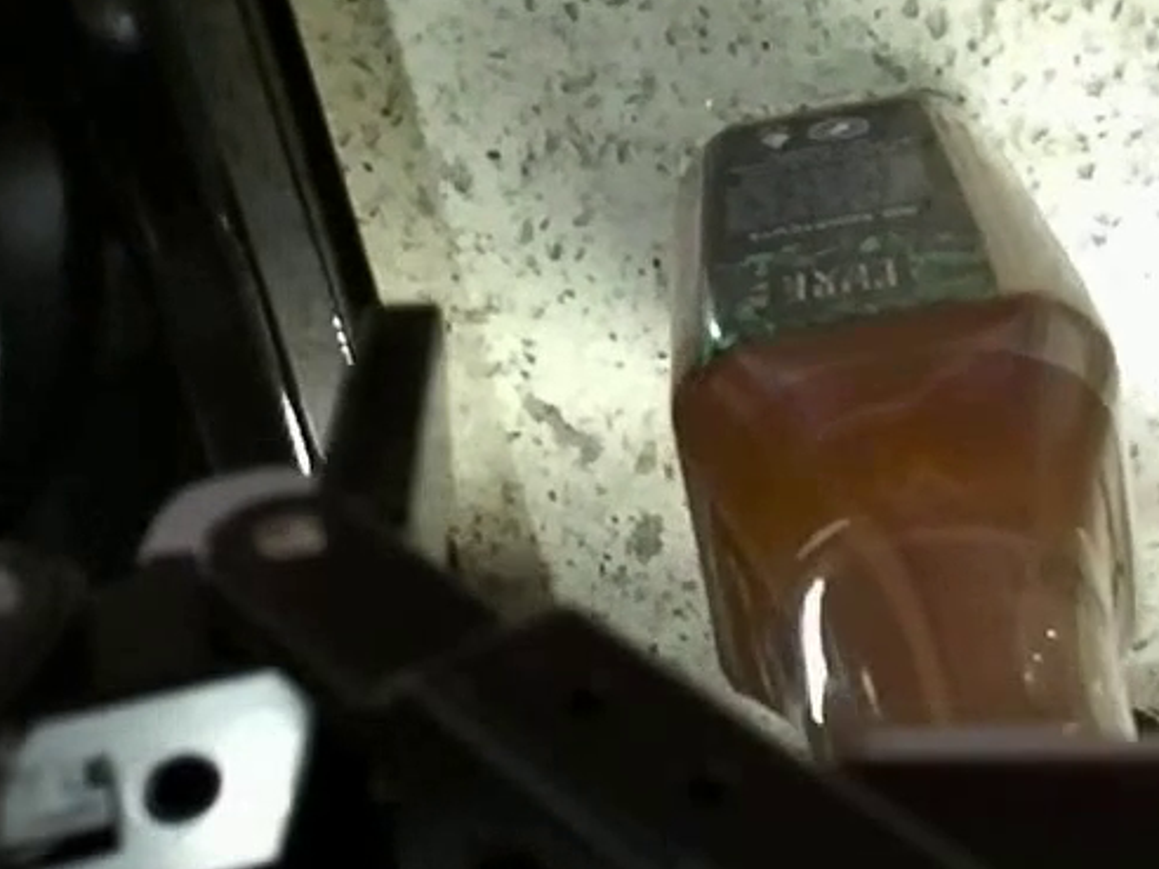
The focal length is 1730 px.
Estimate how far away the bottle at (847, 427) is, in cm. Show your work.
Actual span ≈ 6.0 cm
Edges: (678, 440), (1115, 408)
Apparent span = √((1115 − 678)² + (440 − 408)²) = 438 px
Distance = focal length × actual span / apparent span = 1730 × 6.0 / 438 = 23.7 cm
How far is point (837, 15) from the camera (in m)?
0.35
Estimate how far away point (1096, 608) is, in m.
0.21
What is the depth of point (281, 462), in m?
0.32
